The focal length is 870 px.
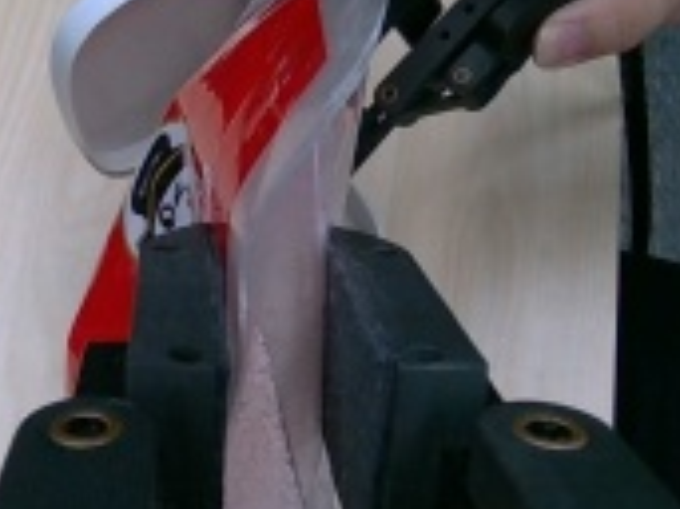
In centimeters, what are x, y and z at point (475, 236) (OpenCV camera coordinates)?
(6.2, -0.8, 42.4)

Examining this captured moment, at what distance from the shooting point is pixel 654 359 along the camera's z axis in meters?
0.493

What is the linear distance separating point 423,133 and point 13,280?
21.5 centimetres

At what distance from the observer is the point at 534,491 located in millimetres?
71

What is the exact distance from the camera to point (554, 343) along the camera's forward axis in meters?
0.404

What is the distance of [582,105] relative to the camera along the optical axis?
46.5 cm

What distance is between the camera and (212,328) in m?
0.090

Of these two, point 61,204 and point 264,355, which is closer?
point 264,355

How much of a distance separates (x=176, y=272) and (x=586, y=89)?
40.4 centimetres

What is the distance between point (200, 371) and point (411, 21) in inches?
9.60

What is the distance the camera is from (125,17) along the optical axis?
0.806 ft

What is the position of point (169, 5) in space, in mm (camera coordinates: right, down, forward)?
(-52, -74, 257)

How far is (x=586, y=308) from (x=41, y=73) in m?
0.296

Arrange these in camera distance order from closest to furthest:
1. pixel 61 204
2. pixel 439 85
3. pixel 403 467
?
pixel 403 467 < pixel 439 85 < pixel 61 204

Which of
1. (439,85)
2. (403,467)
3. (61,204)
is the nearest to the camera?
(403,467)

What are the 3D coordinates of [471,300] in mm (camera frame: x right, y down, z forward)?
(58, 21, 409)

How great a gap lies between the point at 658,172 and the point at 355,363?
1.143 meters

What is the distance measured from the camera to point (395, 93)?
0.289 meters

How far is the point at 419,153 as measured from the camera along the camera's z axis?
1.454ft

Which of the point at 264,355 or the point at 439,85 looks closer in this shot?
the point at 264,355

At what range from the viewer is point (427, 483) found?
8.7 centimetres

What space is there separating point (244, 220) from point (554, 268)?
330 mm
